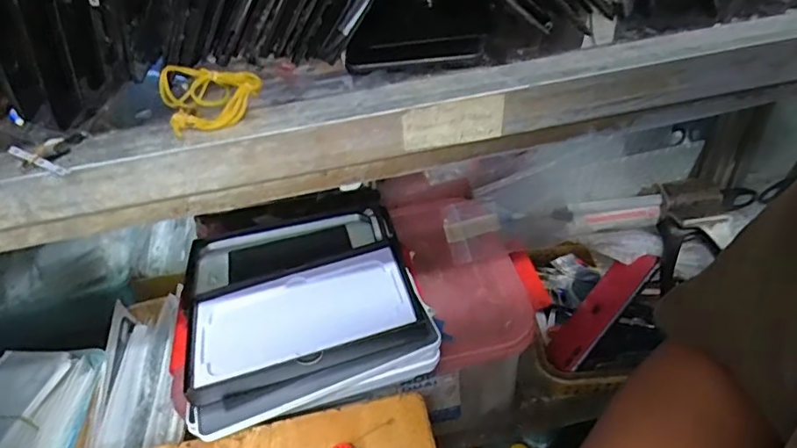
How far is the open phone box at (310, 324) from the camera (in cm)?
43.6
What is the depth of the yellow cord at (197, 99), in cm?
26.5
